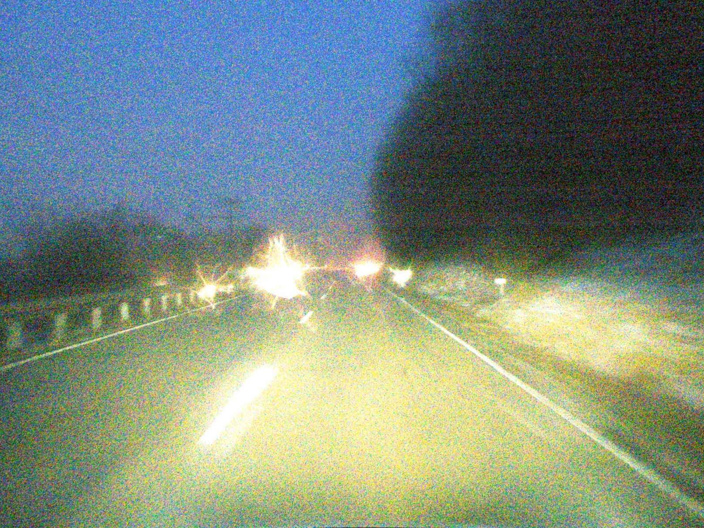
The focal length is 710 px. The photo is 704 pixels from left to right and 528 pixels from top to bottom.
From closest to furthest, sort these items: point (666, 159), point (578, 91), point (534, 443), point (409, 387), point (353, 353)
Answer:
point (534, 443), point (409, 387), point (353, 353), point (666, 159), point (578, 91)

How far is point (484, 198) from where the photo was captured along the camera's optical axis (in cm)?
3752

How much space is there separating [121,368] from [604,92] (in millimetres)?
12611

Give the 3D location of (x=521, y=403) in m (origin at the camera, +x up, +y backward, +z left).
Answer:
(-1.48, -7.93, -1.90)

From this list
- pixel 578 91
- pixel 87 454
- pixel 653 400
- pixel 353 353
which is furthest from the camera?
pixel 578 91

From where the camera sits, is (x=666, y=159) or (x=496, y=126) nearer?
(x=666, y=159)

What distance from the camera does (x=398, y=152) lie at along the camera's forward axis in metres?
47.2

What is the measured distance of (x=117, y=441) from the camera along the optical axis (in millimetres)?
6133

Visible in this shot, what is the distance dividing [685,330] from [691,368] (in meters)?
1.53

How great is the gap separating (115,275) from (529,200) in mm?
36462

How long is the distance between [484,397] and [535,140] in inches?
845

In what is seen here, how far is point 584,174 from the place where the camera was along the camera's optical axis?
2015 cm

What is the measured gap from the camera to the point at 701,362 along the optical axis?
8.01 metres

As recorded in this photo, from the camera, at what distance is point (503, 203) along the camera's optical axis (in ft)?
102

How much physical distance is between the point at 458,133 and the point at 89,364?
23360 mm

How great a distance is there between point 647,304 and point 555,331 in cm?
210

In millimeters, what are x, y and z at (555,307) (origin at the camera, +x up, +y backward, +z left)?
(-840, -14239, -4105)

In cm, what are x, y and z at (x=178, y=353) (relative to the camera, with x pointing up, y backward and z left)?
(-142, -1195, 290)

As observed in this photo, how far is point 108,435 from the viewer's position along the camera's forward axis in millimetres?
6384

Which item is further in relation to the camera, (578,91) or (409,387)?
(578,91)

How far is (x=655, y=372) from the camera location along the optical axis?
8.36m

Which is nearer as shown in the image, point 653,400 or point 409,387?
point 653,400

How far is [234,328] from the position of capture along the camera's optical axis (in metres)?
16.4
